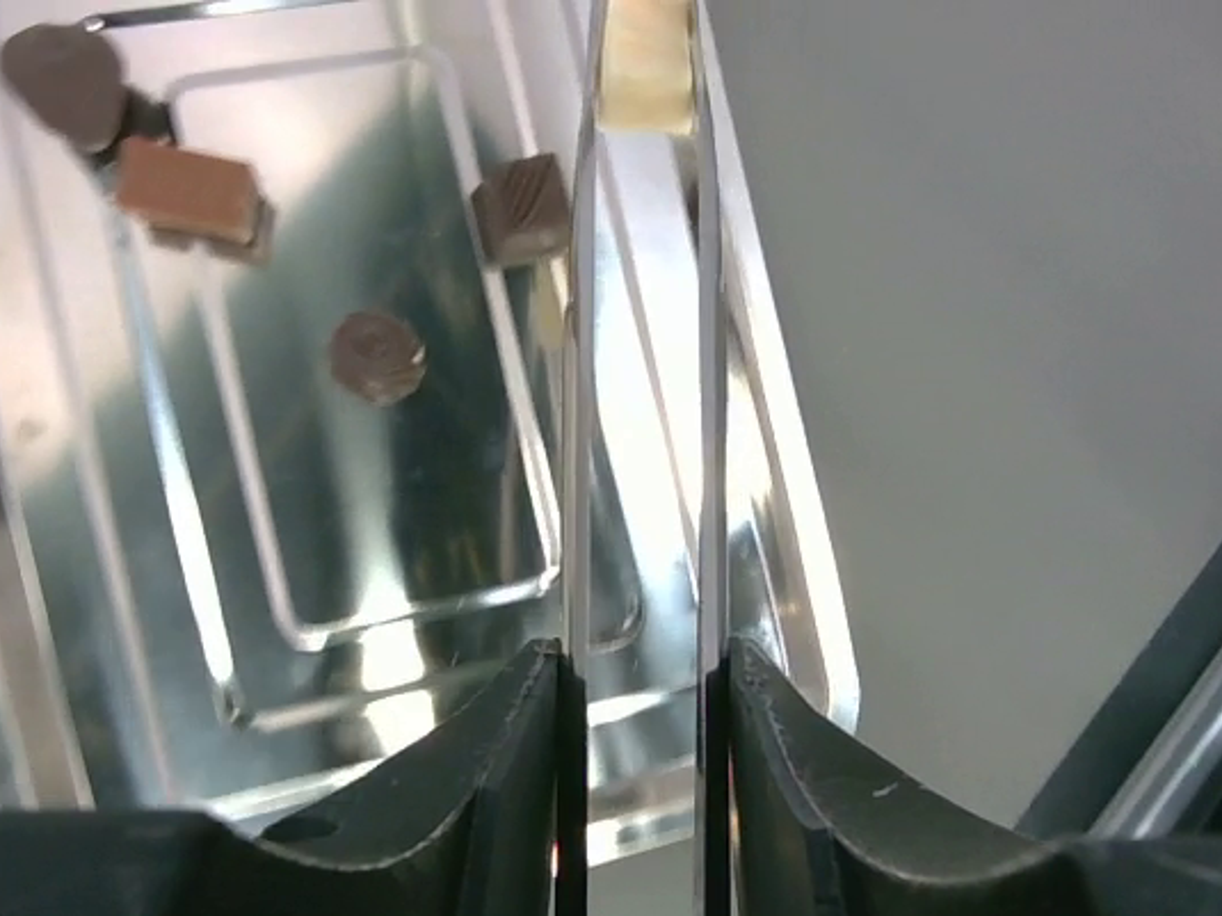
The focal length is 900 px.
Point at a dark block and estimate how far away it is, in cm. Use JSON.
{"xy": [521, 211], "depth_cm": 28.1}
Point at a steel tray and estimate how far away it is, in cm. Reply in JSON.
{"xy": [350, 549], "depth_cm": 27.5}
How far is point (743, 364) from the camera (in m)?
0.296
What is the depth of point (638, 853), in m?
0.289
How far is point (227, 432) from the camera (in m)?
0.270
